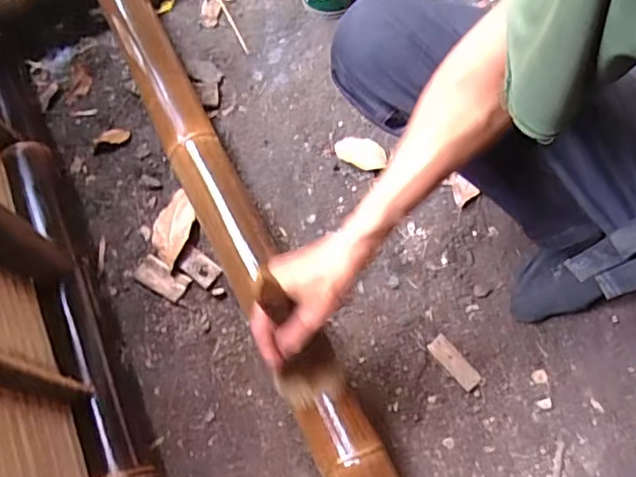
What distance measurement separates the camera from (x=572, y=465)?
627 millimetres

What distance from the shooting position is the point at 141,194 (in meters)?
0.826

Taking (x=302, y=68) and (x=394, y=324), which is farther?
(x=302, y=68)

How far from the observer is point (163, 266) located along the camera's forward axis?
0.769 meters

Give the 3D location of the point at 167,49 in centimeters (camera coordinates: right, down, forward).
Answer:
(-22.5, -28.5, 87.3)

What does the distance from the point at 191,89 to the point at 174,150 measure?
0.398 ft

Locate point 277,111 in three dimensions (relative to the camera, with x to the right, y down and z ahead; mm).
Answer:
(-58, -189, 854)

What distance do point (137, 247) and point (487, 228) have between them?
0.465 meters

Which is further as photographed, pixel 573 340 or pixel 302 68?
pixel 302 68

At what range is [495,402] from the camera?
0.663 metres

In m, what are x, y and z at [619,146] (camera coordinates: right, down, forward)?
(0.262, -0.080, 0.488)

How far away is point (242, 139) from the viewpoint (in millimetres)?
835

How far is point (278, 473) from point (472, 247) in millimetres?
356

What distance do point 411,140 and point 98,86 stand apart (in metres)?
0.623

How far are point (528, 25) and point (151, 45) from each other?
618 millimetres

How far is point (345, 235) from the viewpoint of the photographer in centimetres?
49.8

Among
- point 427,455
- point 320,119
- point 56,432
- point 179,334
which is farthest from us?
point 320,119

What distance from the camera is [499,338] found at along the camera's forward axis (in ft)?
2.251

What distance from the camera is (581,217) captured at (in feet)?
1.912

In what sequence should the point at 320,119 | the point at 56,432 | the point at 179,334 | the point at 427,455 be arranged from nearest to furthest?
the point at 56,432
the point at 427,455
the point at 179,334
the point at 320,119

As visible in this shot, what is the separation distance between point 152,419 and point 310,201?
331 mm

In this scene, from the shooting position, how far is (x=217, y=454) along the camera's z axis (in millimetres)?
666

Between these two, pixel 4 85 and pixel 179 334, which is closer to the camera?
pixel 179 334
